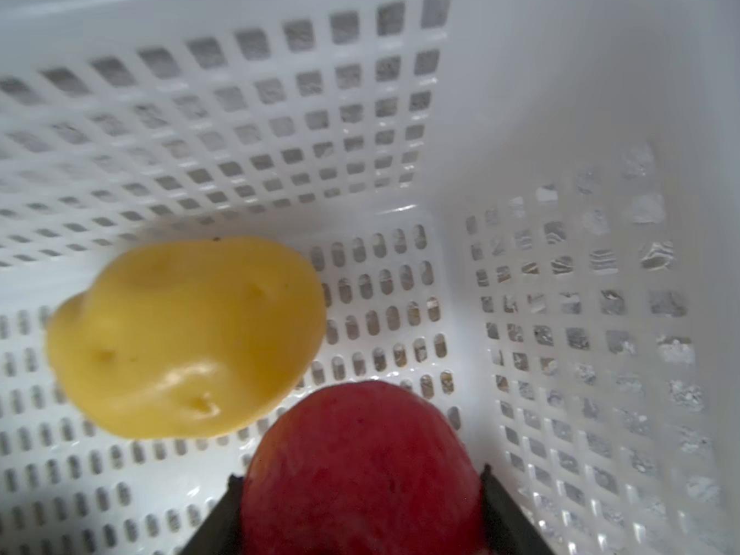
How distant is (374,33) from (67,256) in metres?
0.149

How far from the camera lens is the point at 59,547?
0.160 m

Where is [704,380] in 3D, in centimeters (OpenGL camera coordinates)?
(7.4, -2.1, -8.2)

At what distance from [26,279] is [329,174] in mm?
139

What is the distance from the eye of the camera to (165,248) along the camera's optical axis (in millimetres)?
127

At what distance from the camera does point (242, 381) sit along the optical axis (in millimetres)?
118

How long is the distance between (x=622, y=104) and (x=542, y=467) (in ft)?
0.382

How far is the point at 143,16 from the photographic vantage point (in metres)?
0.072

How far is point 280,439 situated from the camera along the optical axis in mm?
81

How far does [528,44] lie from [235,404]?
0.126m

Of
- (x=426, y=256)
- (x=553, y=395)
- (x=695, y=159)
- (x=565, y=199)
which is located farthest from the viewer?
(x=426, y=256)

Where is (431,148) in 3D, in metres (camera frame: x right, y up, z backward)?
(0.022, 0.044, -0.137)

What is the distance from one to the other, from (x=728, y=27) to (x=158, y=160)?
13.9cm

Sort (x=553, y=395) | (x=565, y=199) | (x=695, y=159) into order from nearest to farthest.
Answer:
(x=695, y=159) → (x=565, y=199) → (x=553, y=395)

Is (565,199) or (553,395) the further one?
(553,395)

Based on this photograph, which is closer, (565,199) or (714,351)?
(714,351)

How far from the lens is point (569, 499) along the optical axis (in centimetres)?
12.9

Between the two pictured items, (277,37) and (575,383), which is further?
(575,383)

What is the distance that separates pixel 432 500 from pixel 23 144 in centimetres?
12.8

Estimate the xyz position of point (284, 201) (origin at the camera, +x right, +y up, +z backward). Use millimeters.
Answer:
(-35, 29, -152)

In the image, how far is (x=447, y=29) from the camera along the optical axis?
0.089 meters

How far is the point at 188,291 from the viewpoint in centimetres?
11.5

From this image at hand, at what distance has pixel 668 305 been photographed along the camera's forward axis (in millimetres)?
91
